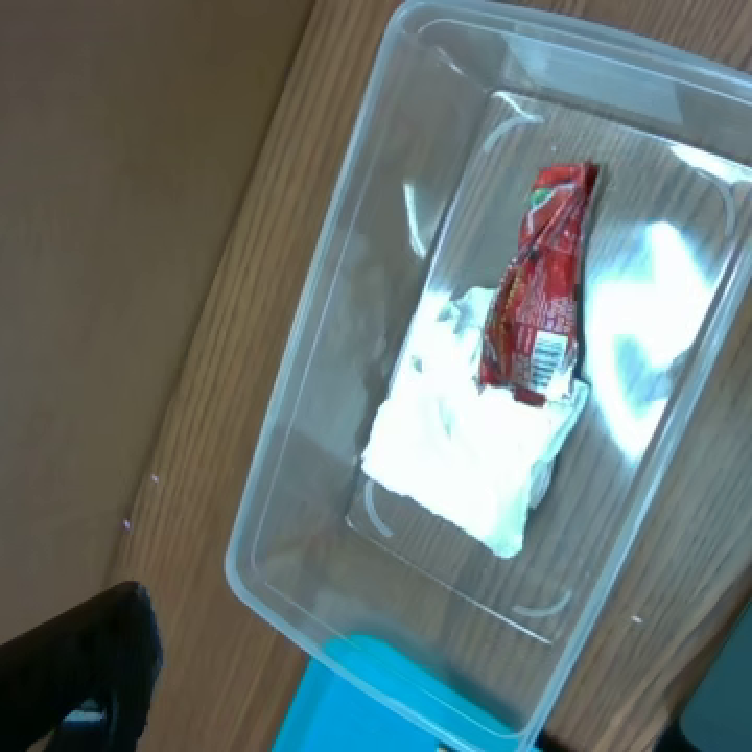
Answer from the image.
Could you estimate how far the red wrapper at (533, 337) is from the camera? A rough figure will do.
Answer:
Approximately 35 cm.
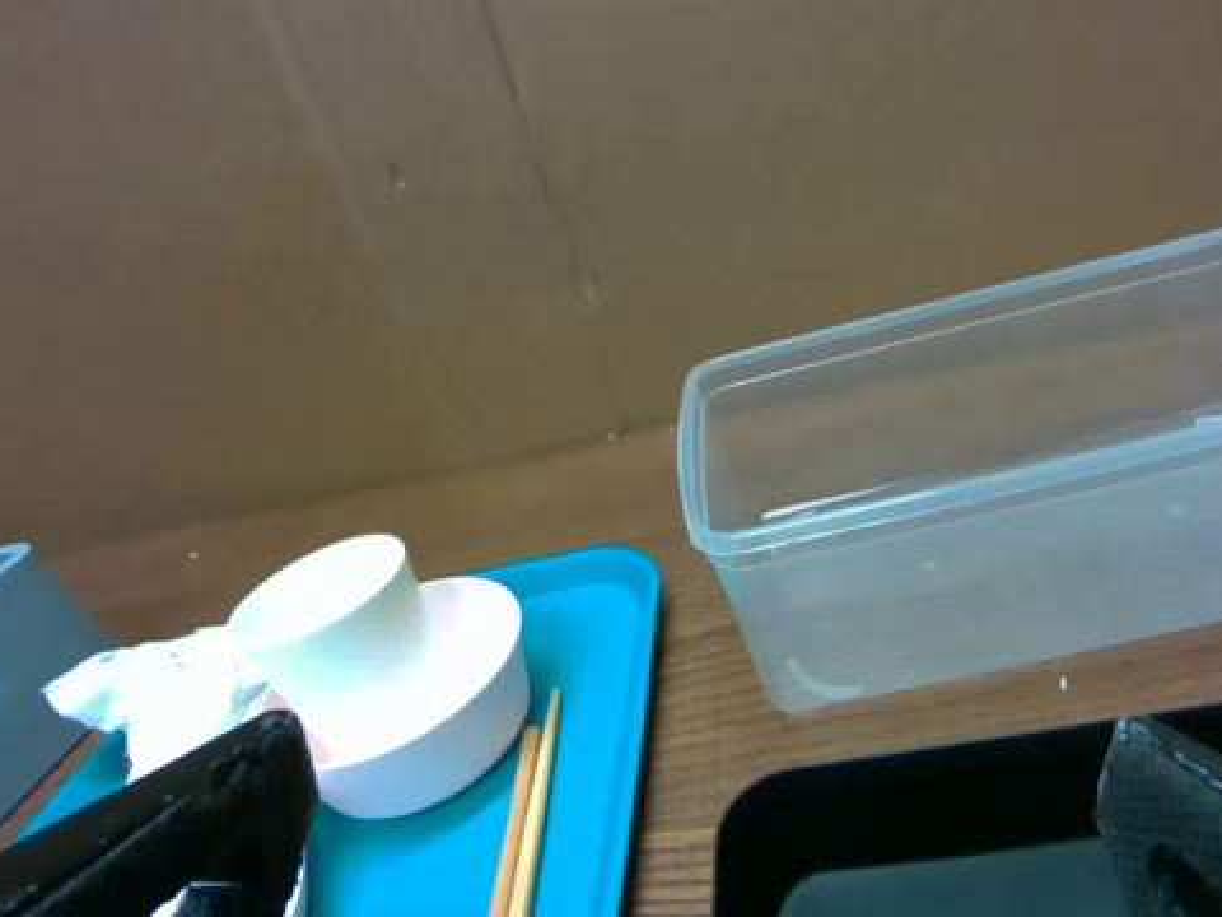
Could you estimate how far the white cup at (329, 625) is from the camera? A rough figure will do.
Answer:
Approximately 32 cm.
